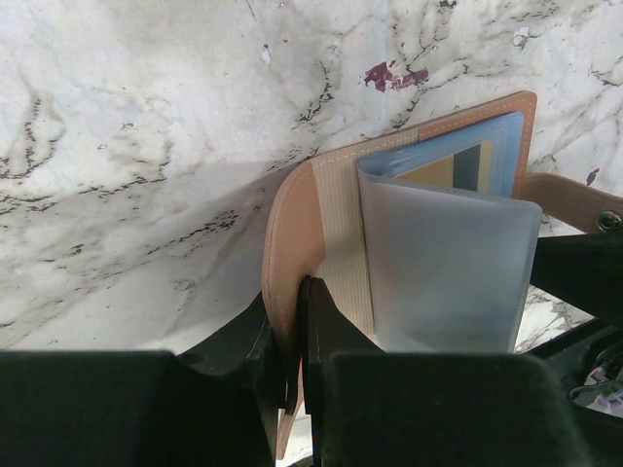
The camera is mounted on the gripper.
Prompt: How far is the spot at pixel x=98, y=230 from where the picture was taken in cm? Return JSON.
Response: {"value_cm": 11.4}

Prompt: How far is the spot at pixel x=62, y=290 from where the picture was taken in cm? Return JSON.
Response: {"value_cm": 11.8}

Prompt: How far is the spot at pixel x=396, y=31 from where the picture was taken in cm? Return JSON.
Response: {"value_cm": 12.1}

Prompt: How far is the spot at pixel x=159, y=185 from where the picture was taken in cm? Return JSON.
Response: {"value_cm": 11.5}

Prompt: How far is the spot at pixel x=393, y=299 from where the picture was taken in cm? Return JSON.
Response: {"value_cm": 15.2}

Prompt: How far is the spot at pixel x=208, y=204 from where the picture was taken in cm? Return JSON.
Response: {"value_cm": 12.4}

